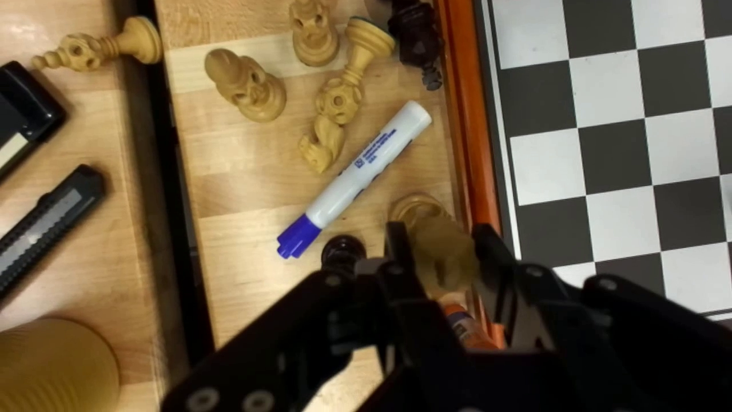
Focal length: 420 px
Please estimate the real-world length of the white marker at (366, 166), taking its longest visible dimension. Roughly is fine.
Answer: 12cm.
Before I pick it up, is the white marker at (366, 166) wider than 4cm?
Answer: No.
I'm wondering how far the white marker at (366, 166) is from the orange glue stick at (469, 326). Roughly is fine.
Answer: 11cm.
